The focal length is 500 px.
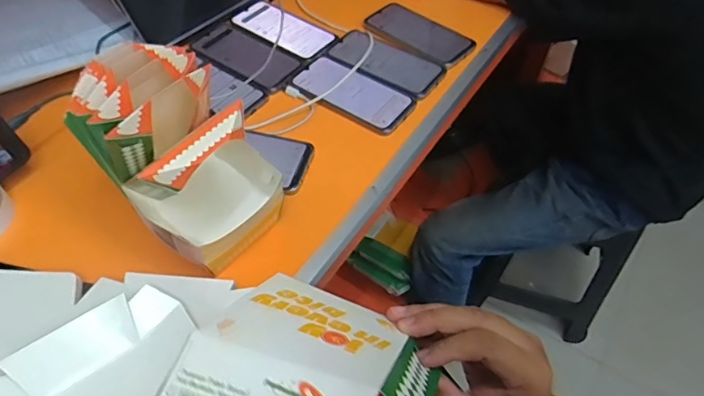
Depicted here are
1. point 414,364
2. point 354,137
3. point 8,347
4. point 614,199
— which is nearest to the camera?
point 414,364

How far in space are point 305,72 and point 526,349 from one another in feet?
1.667

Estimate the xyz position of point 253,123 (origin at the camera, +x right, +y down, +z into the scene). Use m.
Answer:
(-0.130, -0.099, 0.668)

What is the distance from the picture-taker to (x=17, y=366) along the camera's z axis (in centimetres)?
42.1

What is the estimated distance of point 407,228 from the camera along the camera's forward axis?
3.919 feet

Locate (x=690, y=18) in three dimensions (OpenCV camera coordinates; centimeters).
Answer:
(54.6, -29.0, 80.3)

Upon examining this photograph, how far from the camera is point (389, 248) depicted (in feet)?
3.870

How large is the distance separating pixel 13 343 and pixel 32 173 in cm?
22.5

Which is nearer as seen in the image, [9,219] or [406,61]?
[9,219]

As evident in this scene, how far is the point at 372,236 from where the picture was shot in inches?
46.90

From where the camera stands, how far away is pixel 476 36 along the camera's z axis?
0.774m

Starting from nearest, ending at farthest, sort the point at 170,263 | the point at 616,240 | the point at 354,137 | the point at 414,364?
the point at 414,364 → the point at 170,263 → the point at 354,137 → the point at 616,240

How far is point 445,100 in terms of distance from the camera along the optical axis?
70.1 centimetres

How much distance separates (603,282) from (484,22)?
0.799 meters

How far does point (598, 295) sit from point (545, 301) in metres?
0.131

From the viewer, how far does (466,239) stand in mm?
1004

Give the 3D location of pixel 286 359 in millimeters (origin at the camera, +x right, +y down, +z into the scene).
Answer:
(-35, 86, 268)

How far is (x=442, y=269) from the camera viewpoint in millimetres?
1046

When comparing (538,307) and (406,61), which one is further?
(538,307)

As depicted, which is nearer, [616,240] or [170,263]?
[170,263]

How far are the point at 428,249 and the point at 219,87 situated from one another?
539 millimetres

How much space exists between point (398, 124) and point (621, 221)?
585mm

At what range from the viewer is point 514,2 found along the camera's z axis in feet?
2.842
